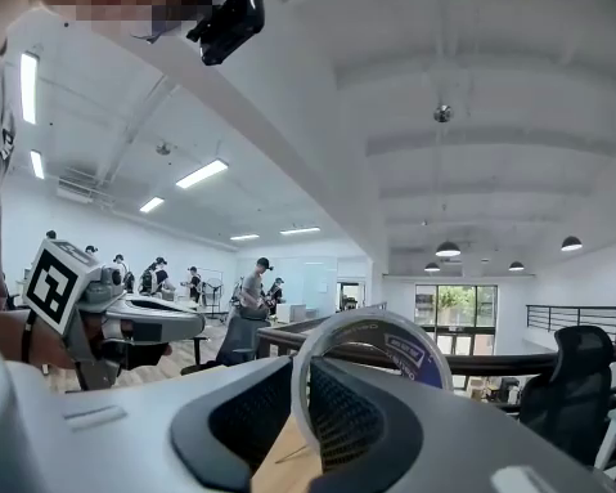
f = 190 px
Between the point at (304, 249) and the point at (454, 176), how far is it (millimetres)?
About 4503 mm apart.
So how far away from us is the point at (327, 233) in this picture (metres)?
It's roughly 6.053 m from the lens.
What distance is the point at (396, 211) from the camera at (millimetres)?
5013 mm, roughly.
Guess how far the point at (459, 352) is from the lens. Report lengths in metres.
Roughly 5.374 m from the viewpoint.
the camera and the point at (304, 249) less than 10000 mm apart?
Yes
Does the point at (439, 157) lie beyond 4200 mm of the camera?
No
